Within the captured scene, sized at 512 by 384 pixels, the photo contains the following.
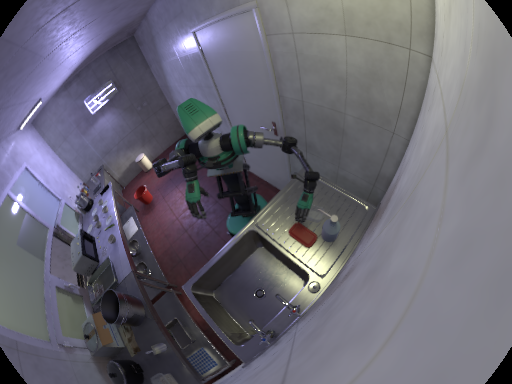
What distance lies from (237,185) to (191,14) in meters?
1.630

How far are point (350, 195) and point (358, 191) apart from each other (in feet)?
0.759

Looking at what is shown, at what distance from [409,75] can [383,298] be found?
864mm

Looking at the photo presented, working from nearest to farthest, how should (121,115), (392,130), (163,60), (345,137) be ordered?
(392,130) < (345,137) < (163,60) < (121,115)

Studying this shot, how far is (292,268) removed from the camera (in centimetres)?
108.9

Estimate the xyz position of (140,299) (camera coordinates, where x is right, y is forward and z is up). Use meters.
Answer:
(-0.913, 1.039, -0.850)

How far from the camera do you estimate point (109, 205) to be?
1.840 meters

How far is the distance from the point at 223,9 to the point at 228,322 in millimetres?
2091

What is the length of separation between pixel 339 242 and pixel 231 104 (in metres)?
1.587

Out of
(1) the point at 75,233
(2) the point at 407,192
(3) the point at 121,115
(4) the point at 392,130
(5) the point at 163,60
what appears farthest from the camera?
(3) the point at 121,115

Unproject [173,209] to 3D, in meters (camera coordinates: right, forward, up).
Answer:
(-1.285, 2.597, -0.273)

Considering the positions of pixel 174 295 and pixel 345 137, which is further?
pixel 174 295

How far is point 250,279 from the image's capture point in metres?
1.182

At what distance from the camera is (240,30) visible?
87.2 cm

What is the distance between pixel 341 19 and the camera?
465 mm

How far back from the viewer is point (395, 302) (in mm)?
72

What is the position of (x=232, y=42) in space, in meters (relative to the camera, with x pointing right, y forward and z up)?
(-0.175, 1.007, 1.111)

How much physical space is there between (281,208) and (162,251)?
194.2 cm

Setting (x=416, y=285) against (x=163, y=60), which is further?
(x=163, y=60)

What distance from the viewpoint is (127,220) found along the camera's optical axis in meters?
2.444

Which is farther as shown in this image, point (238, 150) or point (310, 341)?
point (238, 150)

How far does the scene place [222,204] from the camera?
242.8cm

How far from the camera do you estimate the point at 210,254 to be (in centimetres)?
202.7
